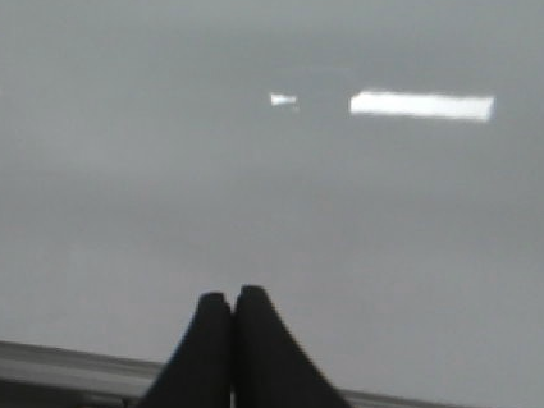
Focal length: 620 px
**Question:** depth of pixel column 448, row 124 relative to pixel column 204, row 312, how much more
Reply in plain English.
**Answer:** I'd say 0.162 m.

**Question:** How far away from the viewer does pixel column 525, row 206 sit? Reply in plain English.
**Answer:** About 0.271 m from the camera.

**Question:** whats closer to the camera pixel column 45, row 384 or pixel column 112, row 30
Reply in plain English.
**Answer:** Pretty sure it's pixel column 112, row 30.

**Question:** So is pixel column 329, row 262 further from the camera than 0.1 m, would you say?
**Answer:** Yep.

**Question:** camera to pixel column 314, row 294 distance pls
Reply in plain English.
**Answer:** Roughly 0.290 m from the viewpoint.

